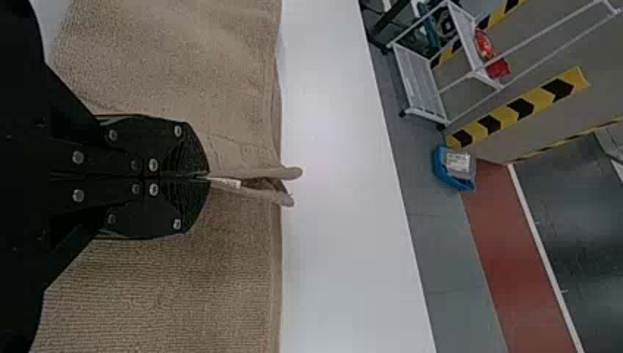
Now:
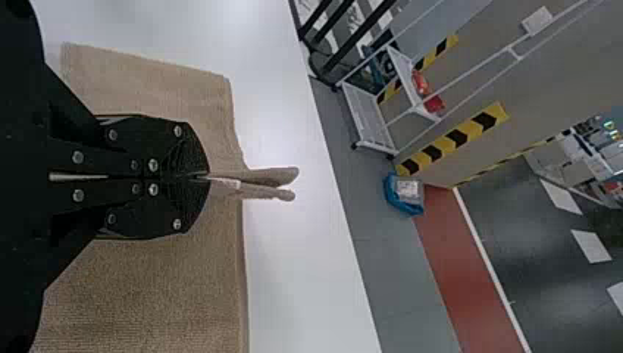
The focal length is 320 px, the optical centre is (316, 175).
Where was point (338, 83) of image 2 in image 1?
[389, 44]
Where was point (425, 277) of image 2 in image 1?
[469, 256]
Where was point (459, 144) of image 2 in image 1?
[522, 116]
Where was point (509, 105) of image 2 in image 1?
[591, 70]
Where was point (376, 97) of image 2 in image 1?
[430, 61]
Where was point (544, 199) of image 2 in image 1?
[614, 183]
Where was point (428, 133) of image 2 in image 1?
[487, 101]
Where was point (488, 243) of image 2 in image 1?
[543, 226]
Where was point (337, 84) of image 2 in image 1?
[388, 46]
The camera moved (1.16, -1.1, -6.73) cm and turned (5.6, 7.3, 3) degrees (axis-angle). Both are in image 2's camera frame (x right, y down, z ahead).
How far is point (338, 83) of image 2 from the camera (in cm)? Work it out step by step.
Same point in image 1: (389, 44)
Lens distortion: small
Without the rotation = (389, 44) rotated by (-5.6, -7.3, -3) degrees = (340, 79)
Parallax in y = 79 - 83 = -4 px, too small to triangulate
Depth by eye ~ 234.0 cm
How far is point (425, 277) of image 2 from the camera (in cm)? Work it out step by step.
Same point in image 1: (469, 256)
Lens distortion: small
Without the rotation = (469, 256) rotated by (-5.6, -7.3, -3) degrees = (430, 278)
Parallax in x = 430 - 425 = 5 px, too small to triangulate
Depth by eye ~ 196.7 cm
